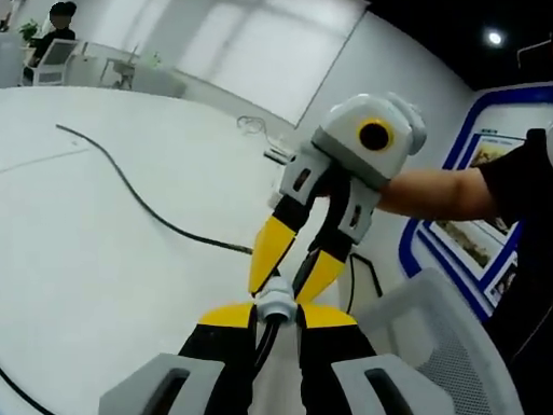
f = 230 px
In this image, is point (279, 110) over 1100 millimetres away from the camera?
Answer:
Yep.
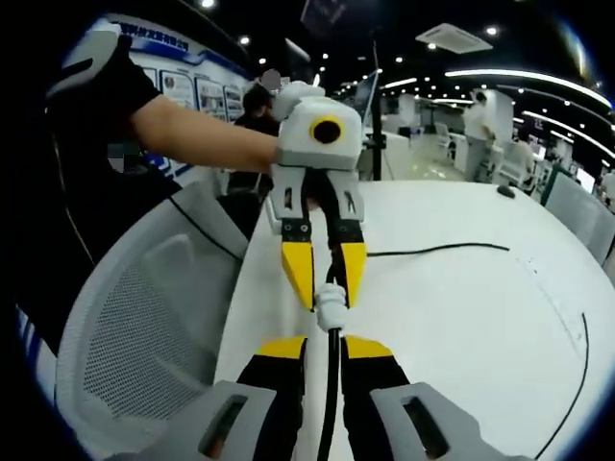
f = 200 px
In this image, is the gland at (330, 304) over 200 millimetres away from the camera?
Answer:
Nope.
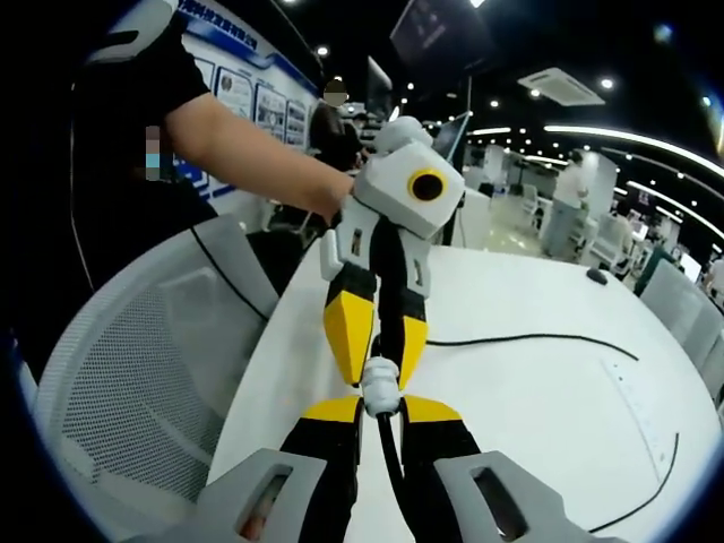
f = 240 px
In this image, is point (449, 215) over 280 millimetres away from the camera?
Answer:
Nope.
